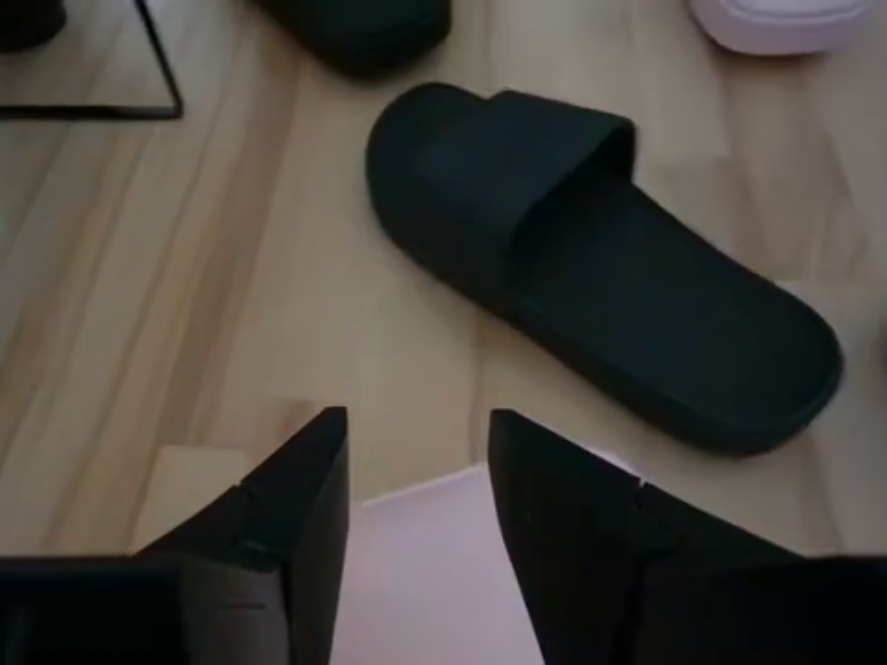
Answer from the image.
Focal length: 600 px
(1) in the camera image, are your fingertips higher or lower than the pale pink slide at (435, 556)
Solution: The fingertips are higher in the camera image.
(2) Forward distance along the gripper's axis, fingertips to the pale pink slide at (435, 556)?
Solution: Looks like 0.083 meters.
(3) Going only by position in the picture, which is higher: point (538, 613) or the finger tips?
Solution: The finger tips are higher in the picture.
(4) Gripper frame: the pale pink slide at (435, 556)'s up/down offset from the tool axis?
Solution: Move 0.096 meters down.
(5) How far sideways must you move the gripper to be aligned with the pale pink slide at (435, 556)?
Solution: About 0.015 meters to the right, I think.
